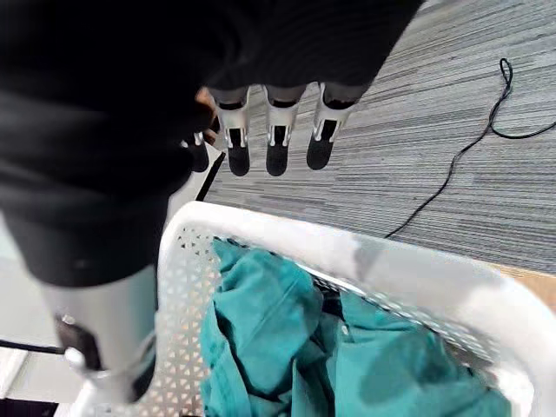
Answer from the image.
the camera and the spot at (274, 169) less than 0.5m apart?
yes
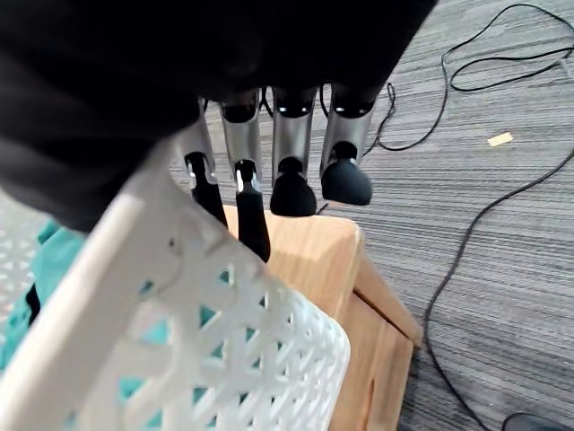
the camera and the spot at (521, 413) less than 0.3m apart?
no
